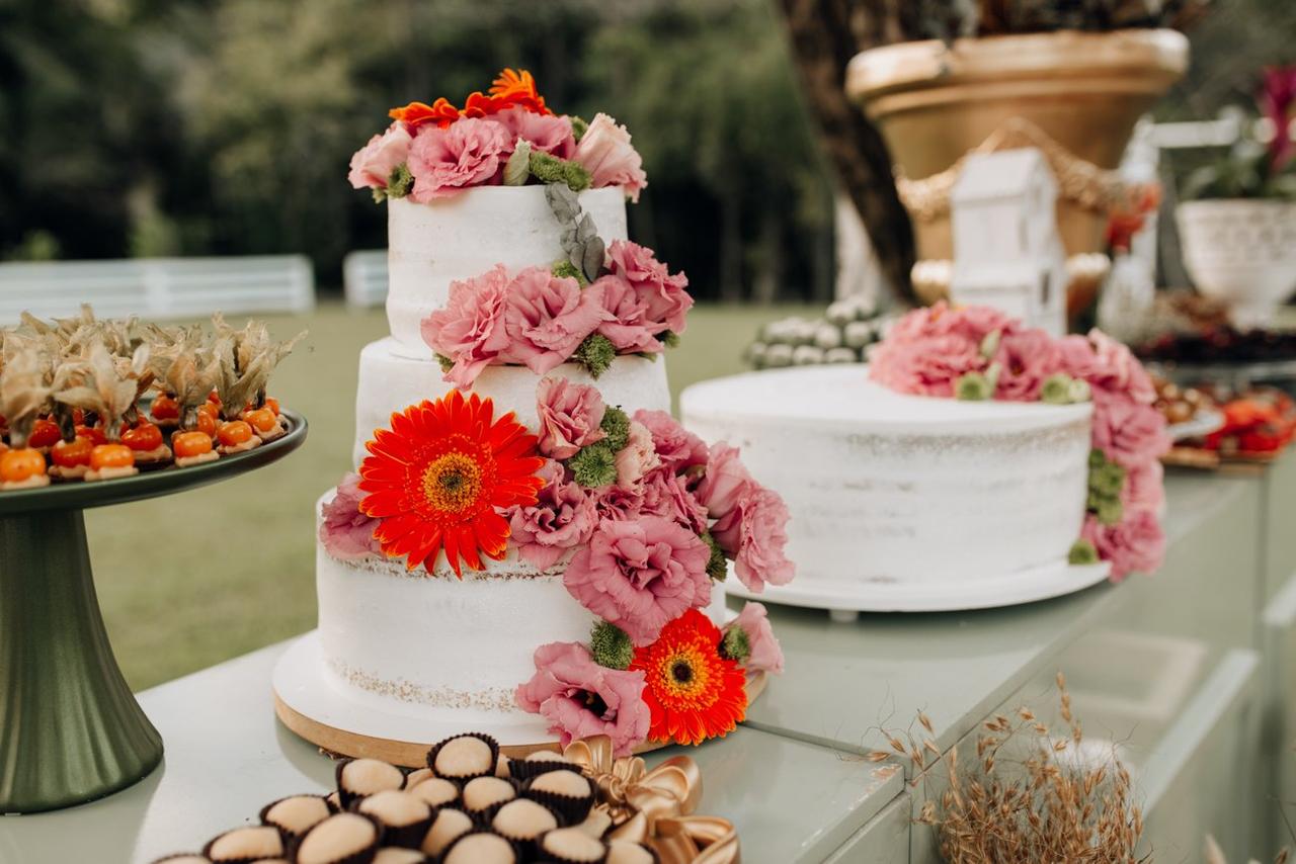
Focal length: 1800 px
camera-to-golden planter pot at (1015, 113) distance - 1.75 m.
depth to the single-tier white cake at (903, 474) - 1.40 m.
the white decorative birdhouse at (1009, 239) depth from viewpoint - 1.71 m.
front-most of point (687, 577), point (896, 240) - Point (687, 577).
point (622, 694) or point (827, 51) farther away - Point (827, 51).
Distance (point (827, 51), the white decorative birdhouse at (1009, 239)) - 0.47 m.
